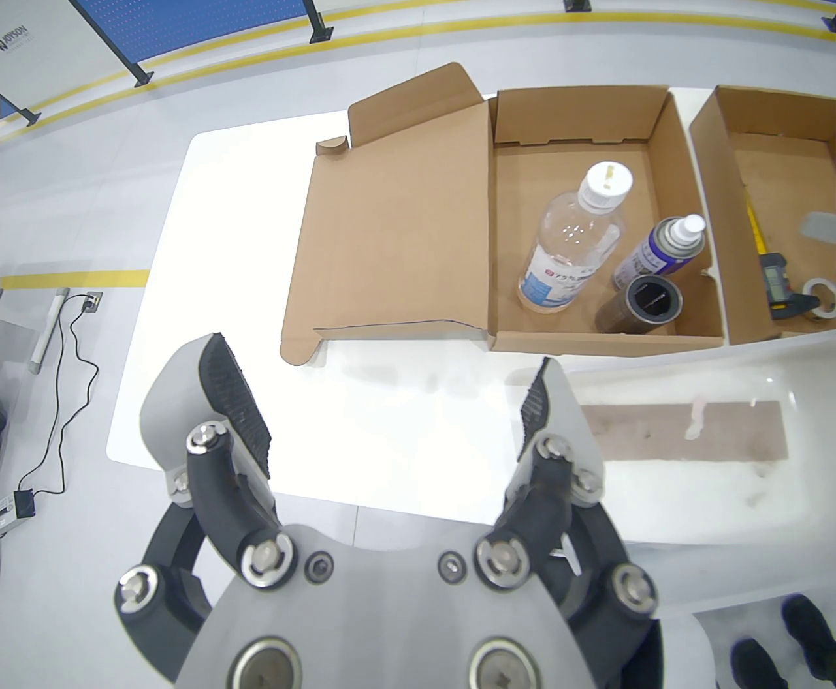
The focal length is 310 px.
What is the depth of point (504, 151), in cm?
43.1
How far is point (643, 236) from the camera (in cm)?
36.8
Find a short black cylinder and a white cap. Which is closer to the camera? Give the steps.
Short black cylinder: pixel (644, 305), depth ≈ 29.9 cm
White cap: pixel (606, 186), depth ≈ 20.2 cm
Depths: 20.2 < 29.9
Answer: white cap
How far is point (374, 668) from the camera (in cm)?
4.4
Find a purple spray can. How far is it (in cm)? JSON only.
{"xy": [658, 253], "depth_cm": 27.9}
